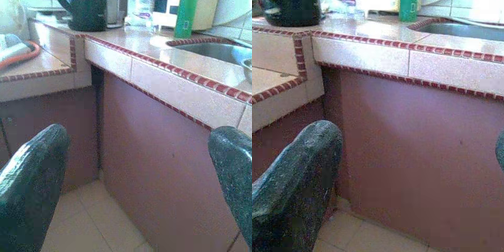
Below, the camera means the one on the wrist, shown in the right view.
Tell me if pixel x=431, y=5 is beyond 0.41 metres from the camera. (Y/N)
Y
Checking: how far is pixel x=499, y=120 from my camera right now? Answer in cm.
53.1 centimetres
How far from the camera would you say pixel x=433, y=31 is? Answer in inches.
34.3 inches
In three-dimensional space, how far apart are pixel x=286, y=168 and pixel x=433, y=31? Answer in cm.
90.3 centimetres
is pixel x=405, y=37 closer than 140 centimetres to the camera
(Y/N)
Y
